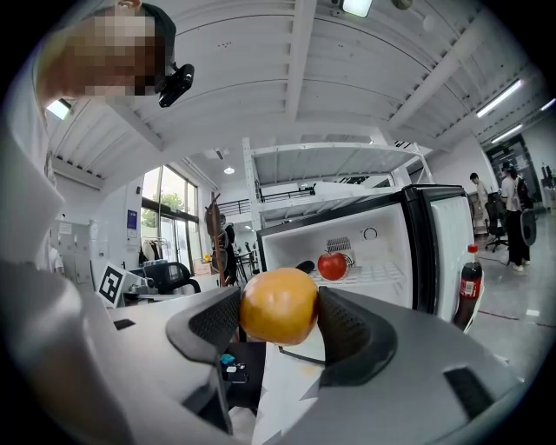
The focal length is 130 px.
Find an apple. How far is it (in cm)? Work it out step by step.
Location: (331, 267)
Opposite edges: (317, 266), (347, 266)
Size in the image = 347 - 317 = 30 px
Physical size ≈ 7.9 cm
Distance = focal length × physical size / size in the image = 130 × 7.9 / 30 = 34.2 cm
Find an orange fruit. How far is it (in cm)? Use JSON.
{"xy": [278, 305], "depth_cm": 8.1}
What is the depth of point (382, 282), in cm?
23.0
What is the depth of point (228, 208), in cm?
652.5
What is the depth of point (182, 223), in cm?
458.2
